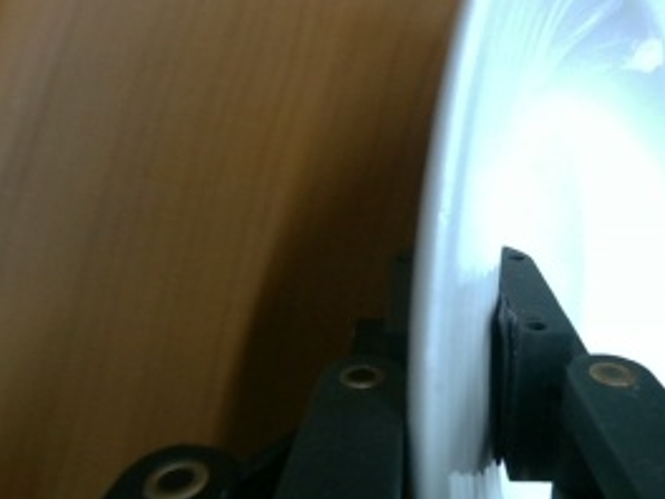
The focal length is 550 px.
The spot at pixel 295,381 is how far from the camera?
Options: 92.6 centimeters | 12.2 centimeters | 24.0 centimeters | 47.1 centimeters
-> 12.2 centimeters
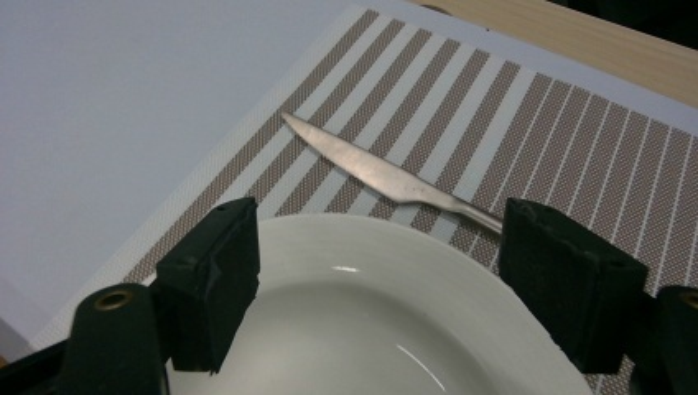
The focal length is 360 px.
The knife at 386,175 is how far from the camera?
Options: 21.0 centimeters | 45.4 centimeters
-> 21.0 centimeters
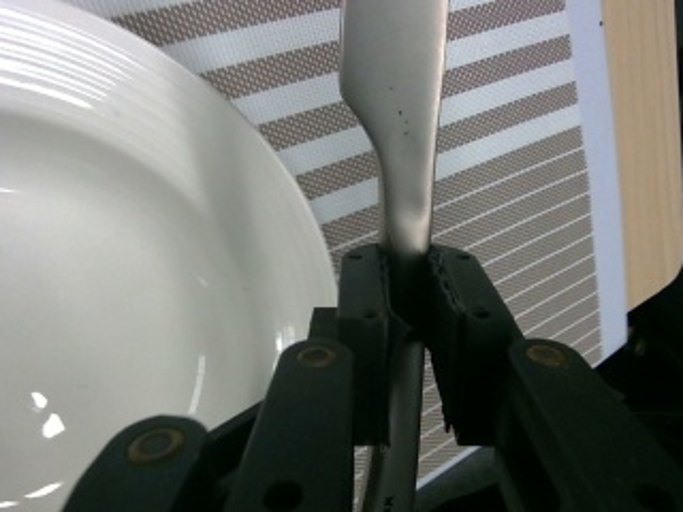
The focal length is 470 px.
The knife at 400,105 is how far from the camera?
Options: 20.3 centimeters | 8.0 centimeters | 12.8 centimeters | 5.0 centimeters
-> 8.0 centimeters
